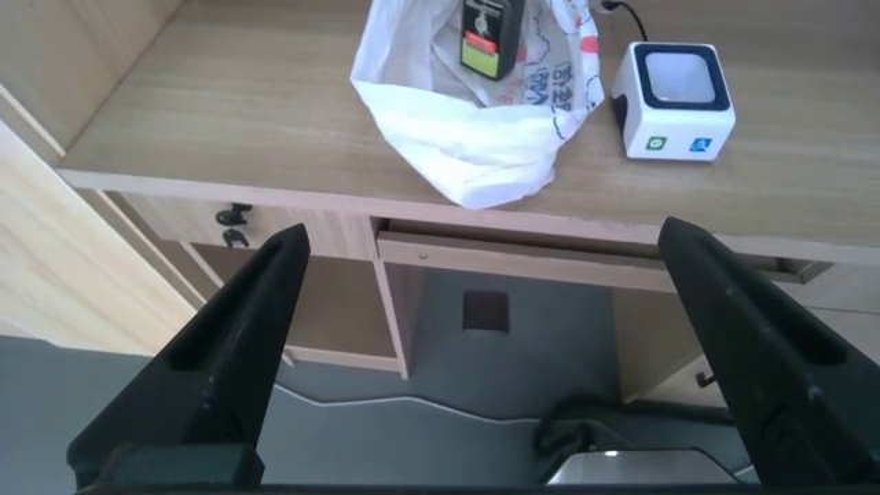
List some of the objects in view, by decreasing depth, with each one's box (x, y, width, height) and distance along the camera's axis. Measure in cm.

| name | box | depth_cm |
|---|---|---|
| black handheld device | [461, 0, 64, 81] | 48.0 |
| white plastic bag | [351, 0, 253, 209] | 39.7 |

